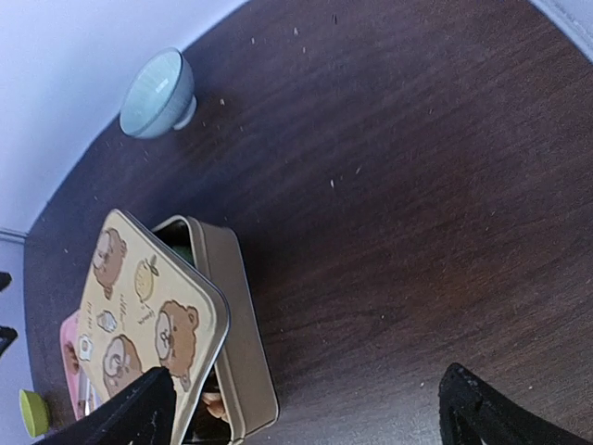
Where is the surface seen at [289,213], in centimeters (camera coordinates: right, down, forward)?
(-0.9, -0.6, 25.5)

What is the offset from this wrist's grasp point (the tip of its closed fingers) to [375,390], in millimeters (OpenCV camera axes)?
(50, 64, 101)

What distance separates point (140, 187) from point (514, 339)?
0.42m

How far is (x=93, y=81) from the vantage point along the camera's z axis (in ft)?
1.34

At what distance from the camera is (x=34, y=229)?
1.975 ft

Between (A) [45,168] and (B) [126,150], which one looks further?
(A) [45,168]

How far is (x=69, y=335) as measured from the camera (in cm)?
40.2

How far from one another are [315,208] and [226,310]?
10.5 cm

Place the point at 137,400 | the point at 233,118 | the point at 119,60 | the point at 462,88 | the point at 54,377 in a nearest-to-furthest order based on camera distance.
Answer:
the point at 137,400 → the point at 462,88 → the point at 233,118 → the point at 119,60 → the point at 54,377

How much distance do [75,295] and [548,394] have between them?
0.60 meters

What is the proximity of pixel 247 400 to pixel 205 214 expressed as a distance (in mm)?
178

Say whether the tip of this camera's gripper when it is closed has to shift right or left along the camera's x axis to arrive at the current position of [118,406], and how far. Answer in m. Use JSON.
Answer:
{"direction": "left", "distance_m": 0.051}

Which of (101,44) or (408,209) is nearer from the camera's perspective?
(408,209)

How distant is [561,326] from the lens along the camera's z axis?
145 mm

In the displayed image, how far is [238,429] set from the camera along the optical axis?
177mm

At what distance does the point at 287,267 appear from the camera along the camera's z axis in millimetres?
246

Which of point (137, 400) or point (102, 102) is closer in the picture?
point (137, 400)

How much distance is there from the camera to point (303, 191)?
254 millimetres

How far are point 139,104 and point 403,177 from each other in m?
0.32

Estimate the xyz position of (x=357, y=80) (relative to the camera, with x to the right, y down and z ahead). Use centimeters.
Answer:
(4.9, -12.2, 25.3)

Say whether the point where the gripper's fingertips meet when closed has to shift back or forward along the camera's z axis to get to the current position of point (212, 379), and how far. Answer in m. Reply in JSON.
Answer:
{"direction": "forward", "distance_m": 0.099}

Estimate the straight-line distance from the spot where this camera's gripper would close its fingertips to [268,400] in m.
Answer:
0.15

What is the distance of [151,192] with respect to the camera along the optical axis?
0.35m

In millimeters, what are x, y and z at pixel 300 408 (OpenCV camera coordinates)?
(0, 146, 215)

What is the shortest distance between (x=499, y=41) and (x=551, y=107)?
2.90 inches

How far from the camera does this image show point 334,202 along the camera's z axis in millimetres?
239

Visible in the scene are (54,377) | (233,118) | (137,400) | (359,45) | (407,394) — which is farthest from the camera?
(54,377)
